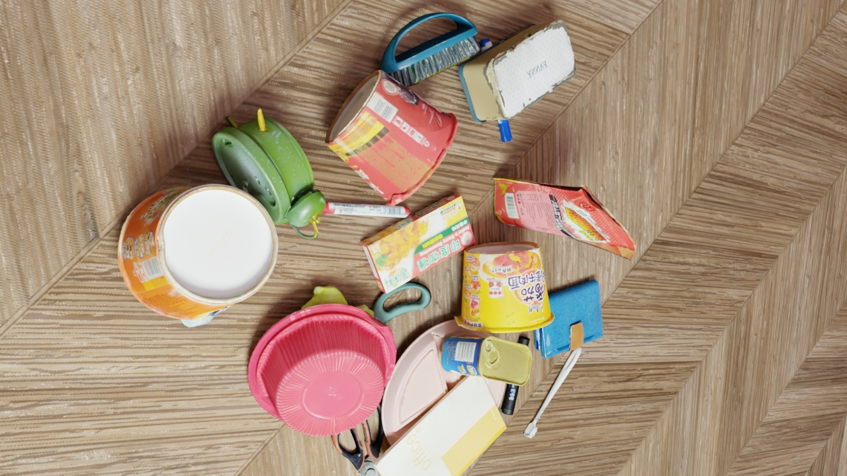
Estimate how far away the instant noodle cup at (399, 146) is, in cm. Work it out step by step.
Edge pixels: (346, 99), (435, 170)
True size across the line of sight ≈ 13.7 cm
Size in the image = √((435 - 346)² + (170 - 99)²) = 114 px
Focal length ≈ 610 px
Depth = focal length × true size / size in the image = 610 × 13.7 / 114 = 73.3 cm
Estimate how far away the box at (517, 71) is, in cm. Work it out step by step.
Edge pixels: (467, 101), (570, 43)
True size across the line of sight ≈ 16.1 cm
Size in the image = √((570 - 467)² + (101 - 43)²) = 118 px
Depth = focal length × true size / size in the image = 610 × 16.1 / 118 = 83.2 cm
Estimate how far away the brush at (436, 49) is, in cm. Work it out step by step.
Edge pixels: (380, 68), (473, 24)
True size across the line of sight ≈ 13.1 cm
Size in the image = √((473 - 380)² + (68 - 24)²) = 103 px
Depth = focal length × true size / size in the image = 610 × 13.1 / 103 = 77.6 cm
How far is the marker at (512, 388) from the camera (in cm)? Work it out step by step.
Edge pixels: (523, 335), (506, 415)
True size across the line of sight ≈ 13.3 cm
Size in the image = √((523 - 506)² + (415 - 335)²) = 82 px
Depth = focal length × true size / size in the image = 610 × 13.3 / 82 = 98.9 cm
